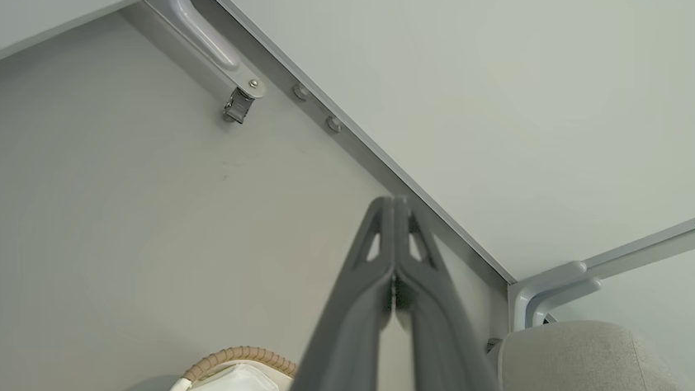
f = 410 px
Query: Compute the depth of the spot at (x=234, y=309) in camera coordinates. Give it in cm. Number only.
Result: 54.7
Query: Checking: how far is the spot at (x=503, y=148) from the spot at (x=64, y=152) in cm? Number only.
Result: 65.9
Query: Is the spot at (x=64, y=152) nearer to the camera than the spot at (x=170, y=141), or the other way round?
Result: spot at (x=64, y=152)
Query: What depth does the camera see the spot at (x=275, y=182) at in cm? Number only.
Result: 68.7
